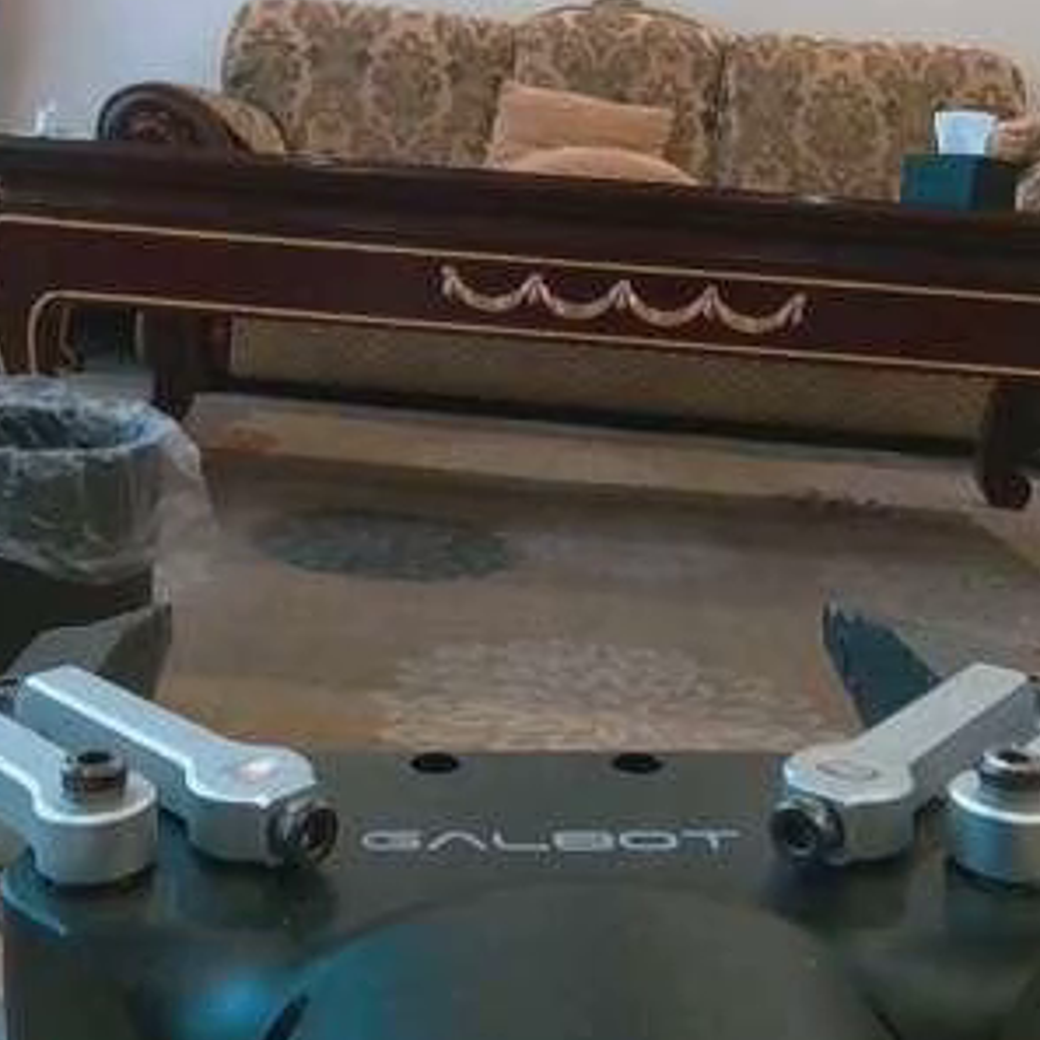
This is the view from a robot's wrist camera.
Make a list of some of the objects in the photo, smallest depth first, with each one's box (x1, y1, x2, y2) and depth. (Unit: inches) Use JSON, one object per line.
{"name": "tissue box", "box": [900, 154, 1019, 210], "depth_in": 78.7}
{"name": "beige cushion", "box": [504, 144, 697, 186], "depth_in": 118.2}
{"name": "beige cushion", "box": [487, 81, 672, 165], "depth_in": 136.7}

